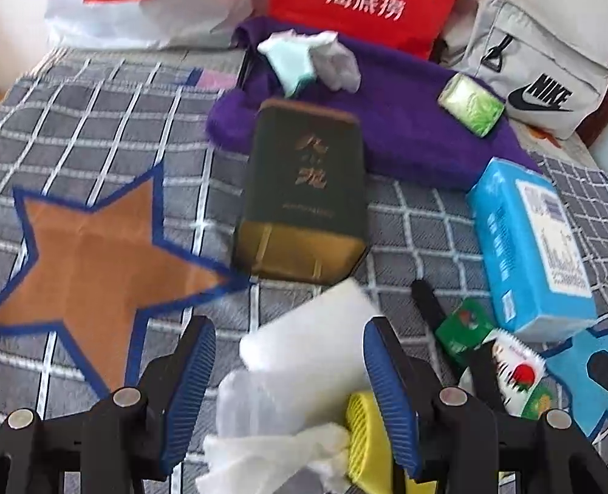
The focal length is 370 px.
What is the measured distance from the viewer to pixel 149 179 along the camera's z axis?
27.2cm

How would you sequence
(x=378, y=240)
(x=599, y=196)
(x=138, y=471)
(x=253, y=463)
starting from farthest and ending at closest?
(x=599, y=196) > (x=378, y=240) > (x=253, y=463) > (x=138, y=471)

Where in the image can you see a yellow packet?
(365, 446)

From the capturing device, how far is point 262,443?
0.160 m

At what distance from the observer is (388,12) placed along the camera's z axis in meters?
0.389

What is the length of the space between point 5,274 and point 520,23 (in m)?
0.637

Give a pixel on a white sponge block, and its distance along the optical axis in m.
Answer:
(310,343), 0.198 m

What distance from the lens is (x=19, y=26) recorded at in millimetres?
415

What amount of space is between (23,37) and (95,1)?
1.094 feet

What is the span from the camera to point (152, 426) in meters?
0.070

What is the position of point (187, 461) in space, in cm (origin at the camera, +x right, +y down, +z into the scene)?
(-6.3, 12.0, 17.5)

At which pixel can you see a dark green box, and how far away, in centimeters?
(307, 192), 21.9 centimeters

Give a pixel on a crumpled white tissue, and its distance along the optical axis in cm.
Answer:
(271, 462), 15.7 cm

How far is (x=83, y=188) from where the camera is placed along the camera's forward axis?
249 millimetres

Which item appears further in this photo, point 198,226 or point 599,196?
point 599,196

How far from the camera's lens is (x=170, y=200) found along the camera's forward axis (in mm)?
265

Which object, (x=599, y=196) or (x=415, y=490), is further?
(x=599, y=196)

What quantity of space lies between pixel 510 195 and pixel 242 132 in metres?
0.233

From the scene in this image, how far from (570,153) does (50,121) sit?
2.420 ft

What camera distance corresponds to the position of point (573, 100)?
0.455m

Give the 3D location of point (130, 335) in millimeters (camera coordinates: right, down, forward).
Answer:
(-104, 55, 204)
